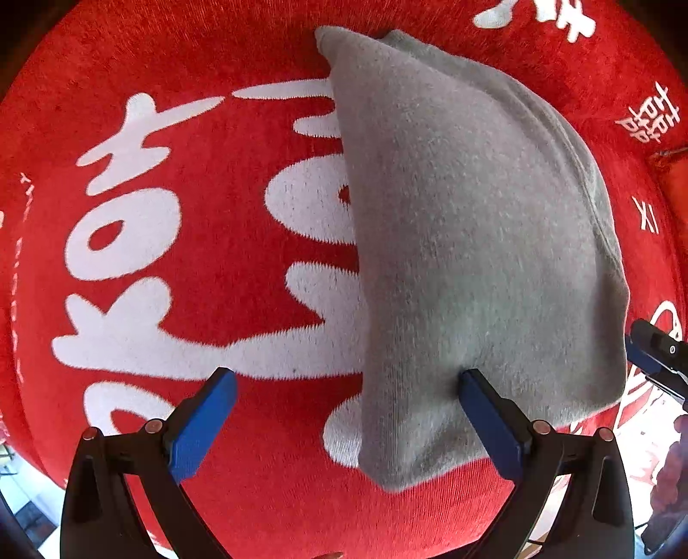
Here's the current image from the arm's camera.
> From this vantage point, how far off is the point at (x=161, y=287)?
133 mm
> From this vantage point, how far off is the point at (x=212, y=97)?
150 mm
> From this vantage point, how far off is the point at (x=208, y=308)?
134 mm
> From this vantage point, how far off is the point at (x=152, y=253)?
135 mm
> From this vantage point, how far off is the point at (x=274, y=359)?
134 mm
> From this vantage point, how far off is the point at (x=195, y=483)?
125 mm
